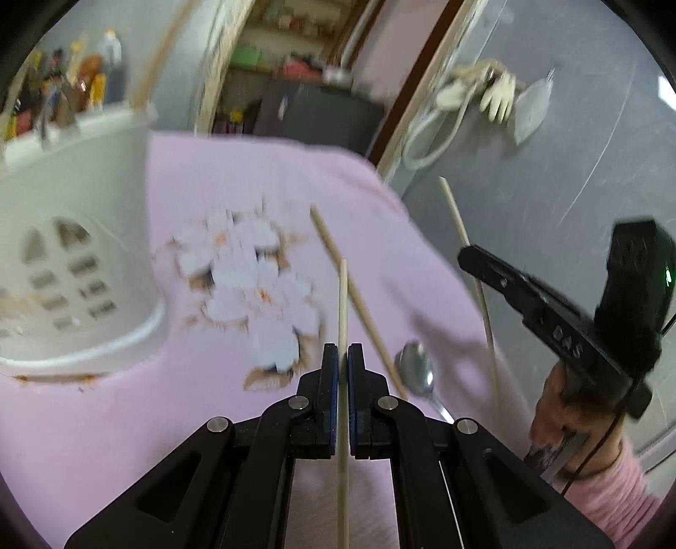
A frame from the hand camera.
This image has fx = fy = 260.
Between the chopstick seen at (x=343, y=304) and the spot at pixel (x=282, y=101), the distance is 128.8 centimetres.
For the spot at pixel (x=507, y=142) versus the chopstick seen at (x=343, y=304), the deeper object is the spot at pixel (x=507, y=142).
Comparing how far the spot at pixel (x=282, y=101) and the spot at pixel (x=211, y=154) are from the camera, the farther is the spot at pixel (x=282, y=101).
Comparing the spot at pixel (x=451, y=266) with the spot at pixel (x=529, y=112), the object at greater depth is the spot at pixel (x=451, y=266).
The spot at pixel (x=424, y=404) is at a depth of 18.3 centimetres.
